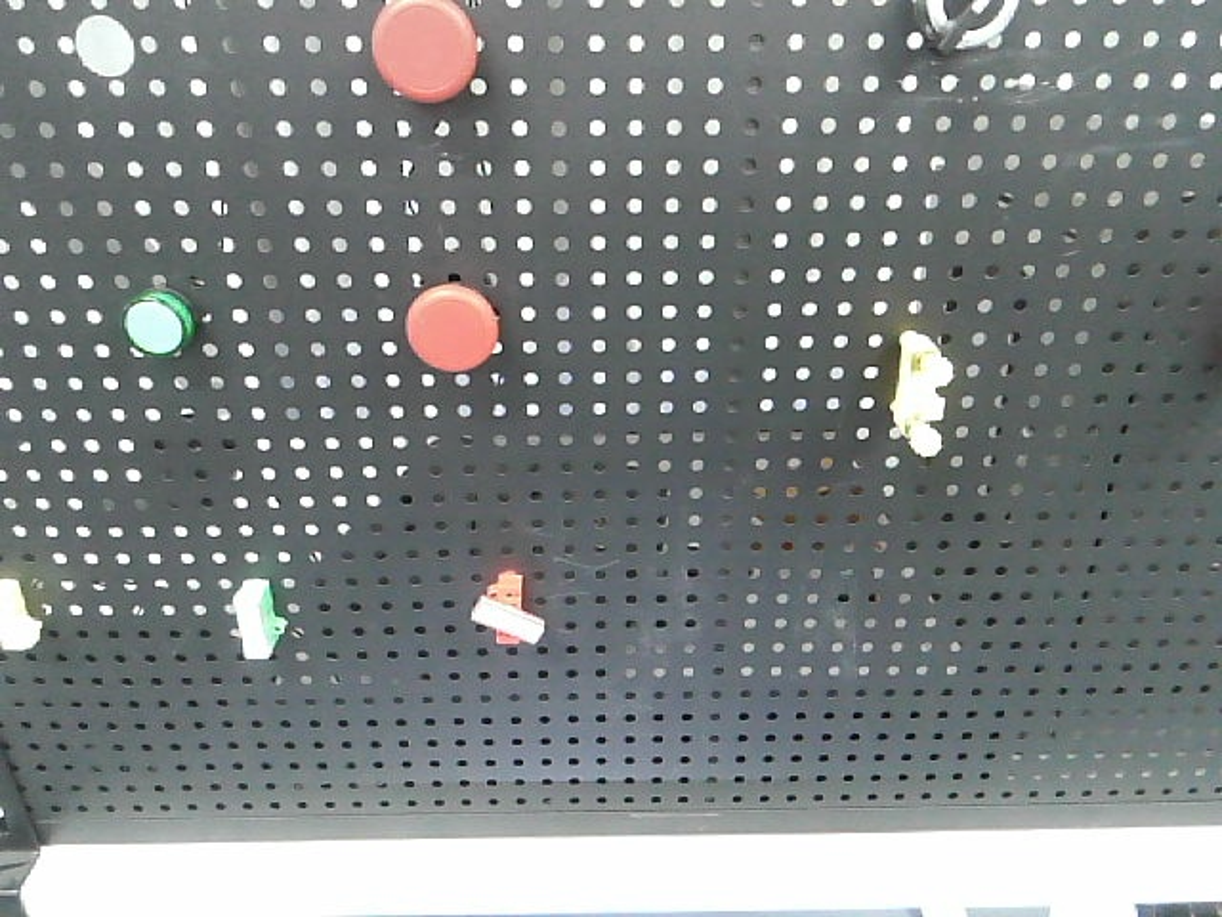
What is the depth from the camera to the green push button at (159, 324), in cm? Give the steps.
Edges: (159, 293), (159, 356)
Real size ~ 2.7 cm
Size in the image = 356 - 293 = 63 px
Focal length ~ 940 px
Depth = focal length * real size / size in the image = 940 * 2.7 / 63 = 40.3 cm
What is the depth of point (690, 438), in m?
0.450
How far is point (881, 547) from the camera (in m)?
0.478
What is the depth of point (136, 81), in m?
0.373
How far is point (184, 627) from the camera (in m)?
0.493
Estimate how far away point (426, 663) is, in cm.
50.4
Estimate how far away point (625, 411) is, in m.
0.444
